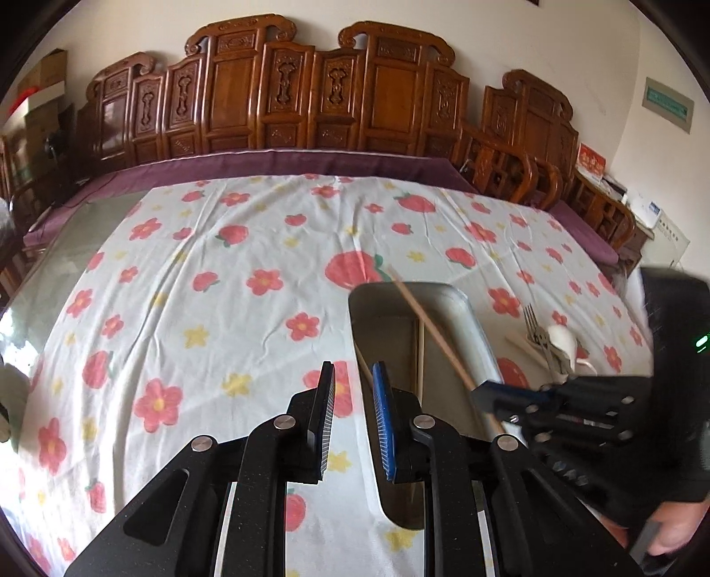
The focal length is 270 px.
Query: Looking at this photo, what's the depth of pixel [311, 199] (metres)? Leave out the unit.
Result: 0.464
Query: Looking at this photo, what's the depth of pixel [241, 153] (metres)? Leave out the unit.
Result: 0.925
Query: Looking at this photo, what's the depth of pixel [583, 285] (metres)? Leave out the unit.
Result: 0.414
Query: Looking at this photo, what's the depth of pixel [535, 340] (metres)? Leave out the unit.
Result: 0.298
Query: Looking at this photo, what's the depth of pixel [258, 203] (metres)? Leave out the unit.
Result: 0.438
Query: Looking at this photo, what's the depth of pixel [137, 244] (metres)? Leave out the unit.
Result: 0.337
